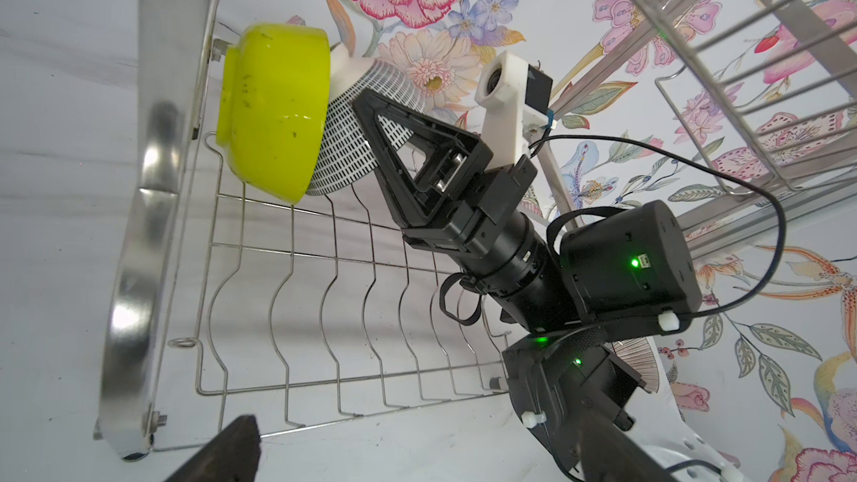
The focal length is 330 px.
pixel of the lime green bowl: [271, 110]
